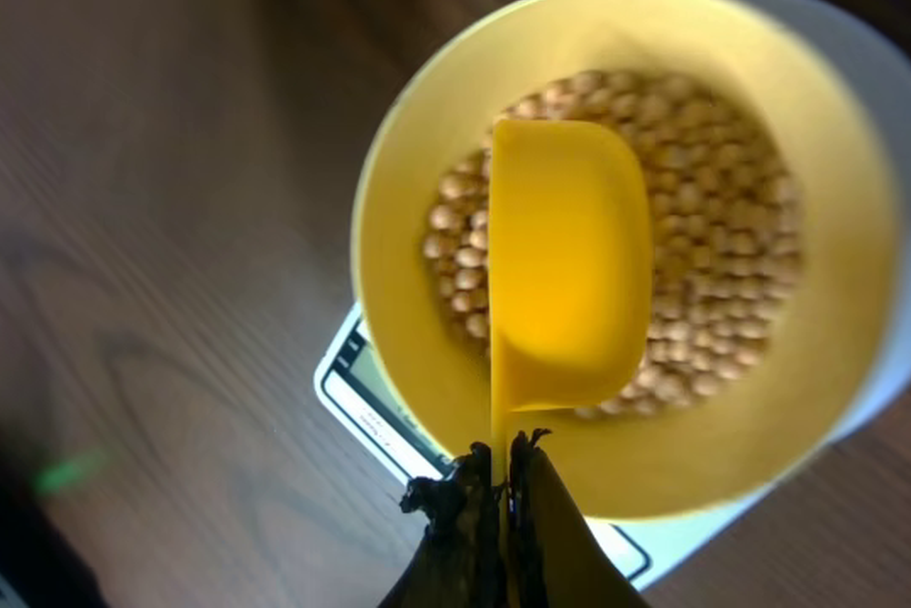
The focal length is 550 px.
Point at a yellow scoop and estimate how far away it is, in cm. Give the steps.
Position in the image: (569, 215)
Opposite edges: (569, 122), (569, 407)
Size in the image = 407 - 122 = 285 px
Real size: about 5.8 cm
Distance = focal length * real size / size in the image = 550 * 5.8 / 285 = 11.2 cm
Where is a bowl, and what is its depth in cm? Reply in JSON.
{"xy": [645, 466], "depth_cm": 14.1}
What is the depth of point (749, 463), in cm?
12.3
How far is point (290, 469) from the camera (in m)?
0.28
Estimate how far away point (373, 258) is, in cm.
15.3
